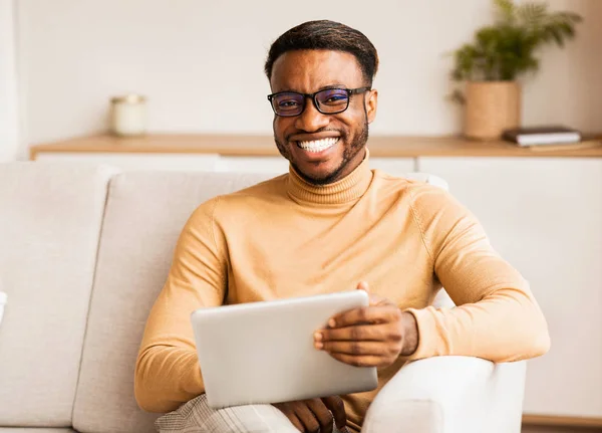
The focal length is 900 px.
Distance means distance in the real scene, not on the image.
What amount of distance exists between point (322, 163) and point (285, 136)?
94 millimetres

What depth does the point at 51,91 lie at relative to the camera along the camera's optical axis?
3.55 metres

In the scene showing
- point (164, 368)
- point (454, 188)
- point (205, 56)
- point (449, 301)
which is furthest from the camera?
point (205, 56)

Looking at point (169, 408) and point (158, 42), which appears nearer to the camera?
point (169, 408)

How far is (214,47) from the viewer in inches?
135

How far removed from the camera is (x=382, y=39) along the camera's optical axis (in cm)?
330

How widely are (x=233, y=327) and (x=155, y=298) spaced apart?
2.22 feet

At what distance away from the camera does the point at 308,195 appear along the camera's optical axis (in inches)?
73.9

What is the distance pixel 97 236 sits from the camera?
2.16 meters

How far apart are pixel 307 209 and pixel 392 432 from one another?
0.60 m

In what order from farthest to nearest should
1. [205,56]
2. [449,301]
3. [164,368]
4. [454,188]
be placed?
1. [205,56]
2. [454,188]
3. [449,301]
4. [164,368]

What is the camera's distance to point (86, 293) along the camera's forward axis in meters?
2.10

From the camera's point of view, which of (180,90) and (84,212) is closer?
(84,212)

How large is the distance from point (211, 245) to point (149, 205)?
34 centimetres

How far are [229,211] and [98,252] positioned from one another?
1.38 feet

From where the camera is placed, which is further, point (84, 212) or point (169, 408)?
point (84, 212)

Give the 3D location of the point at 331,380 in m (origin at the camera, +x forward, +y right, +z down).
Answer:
(1.49, 0.05, 0.27)

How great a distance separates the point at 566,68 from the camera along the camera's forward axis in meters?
3.22

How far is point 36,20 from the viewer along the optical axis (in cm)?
351

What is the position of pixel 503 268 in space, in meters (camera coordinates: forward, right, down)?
(1.72, 0.39, 0.10)

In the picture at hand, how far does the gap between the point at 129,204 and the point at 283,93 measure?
0.54m

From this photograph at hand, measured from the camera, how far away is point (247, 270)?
5.98 ft

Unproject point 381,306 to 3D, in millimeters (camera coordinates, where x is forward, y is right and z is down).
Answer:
(1486, 133, 149)
